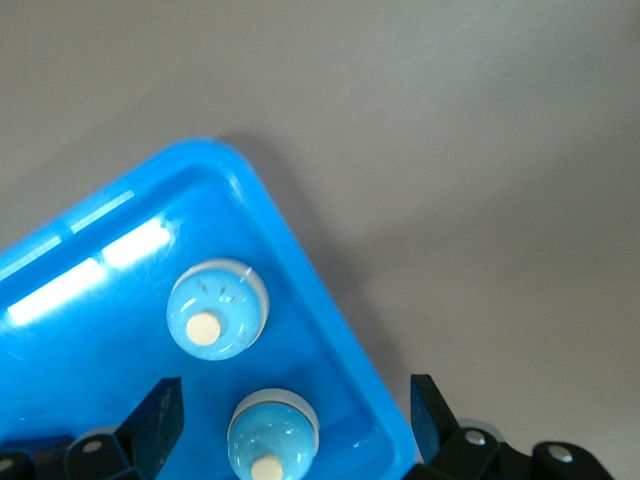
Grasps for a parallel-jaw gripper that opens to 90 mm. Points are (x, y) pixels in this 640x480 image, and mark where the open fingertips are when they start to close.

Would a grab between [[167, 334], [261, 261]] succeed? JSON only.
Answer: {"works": true}

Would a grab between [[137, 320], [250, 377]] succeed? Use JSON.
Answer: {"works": false, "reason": "slips"}

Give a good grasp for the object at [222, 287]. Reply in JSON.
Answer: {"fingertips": [[162, 273], [277, 332]]}

